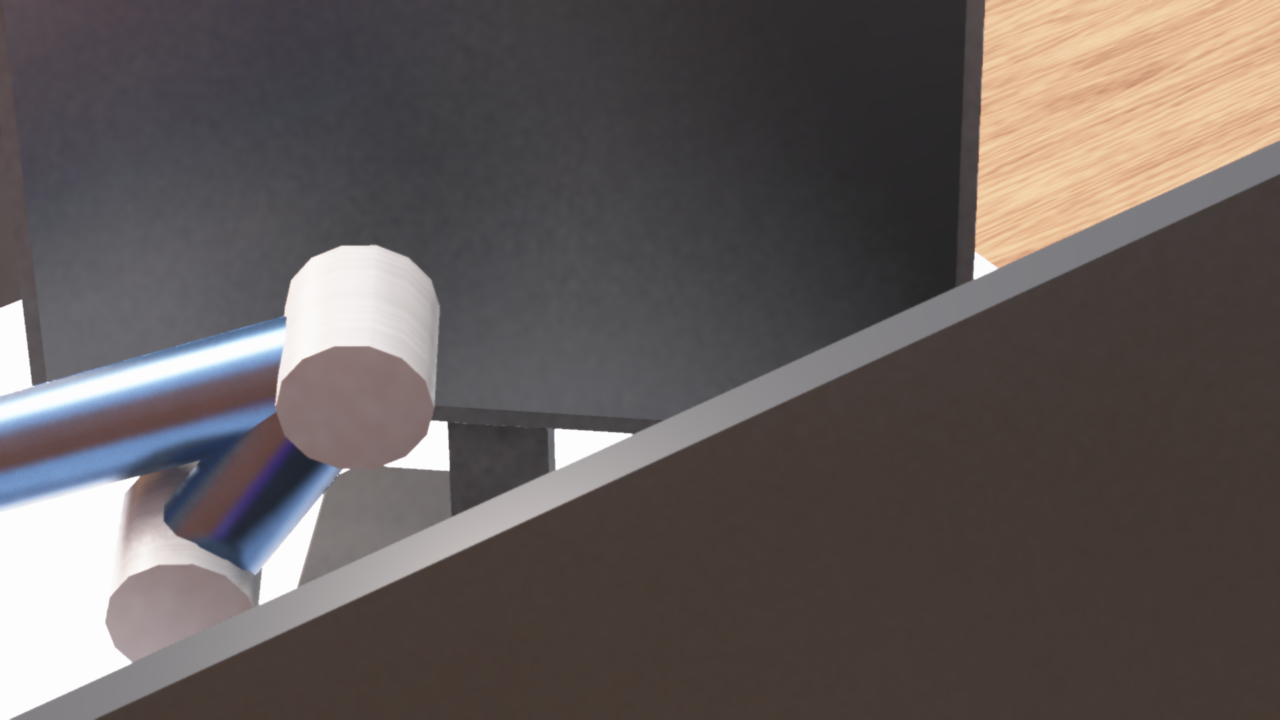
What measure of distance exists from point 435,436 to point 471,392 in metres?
0.19

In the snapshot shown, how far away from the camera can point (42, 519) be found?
8.127ft

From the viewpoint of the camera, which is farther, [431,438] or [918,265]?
[431,438]

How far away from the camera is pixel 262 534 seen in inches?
84.33

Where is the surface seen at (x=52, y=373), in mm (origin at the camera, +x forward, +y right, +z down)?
(2372, -318, 7)

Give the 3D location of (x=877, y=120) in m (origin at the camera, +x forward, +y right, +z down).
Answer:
(2.209, 0.120, -0.121)

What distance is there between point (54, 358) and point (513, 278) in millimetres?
262

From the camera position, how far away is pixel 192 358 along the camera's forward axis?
6.984ft

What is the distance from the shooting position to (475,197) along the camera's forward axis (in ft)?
7.44

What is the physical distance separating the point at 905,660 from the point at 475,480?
18.61 inches

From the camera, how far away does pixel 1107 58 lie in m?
4.53

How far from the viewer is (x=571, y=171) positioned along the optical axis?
7.384 ft

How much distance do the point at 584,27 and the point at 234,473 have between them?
0.29 metres

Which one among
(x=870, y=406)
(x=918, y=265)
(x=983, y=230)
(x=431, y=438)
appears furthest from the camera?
(x=983, y=230)

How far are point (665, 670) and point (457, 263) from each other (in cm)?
46.9

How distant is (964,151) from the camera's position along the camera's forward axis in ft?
7.27

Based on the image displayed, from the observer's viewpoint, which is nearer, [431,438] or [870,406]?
[870,406]

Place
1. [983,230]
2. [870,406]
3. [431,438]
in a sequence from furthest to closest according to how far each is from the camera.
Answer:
[983,230]
[431,438]
[870,406]

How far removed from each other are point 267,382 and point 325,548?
1.144ft

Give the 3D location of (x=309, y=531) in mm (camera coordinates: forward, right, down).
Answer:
(2465, -186, 96)

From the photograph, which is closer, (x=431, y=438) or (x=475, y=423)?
(x=475, y=423)

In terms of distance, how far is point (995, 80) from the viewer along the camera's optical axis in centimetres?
450.2

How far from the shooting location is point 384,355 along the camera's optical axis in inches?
81.09
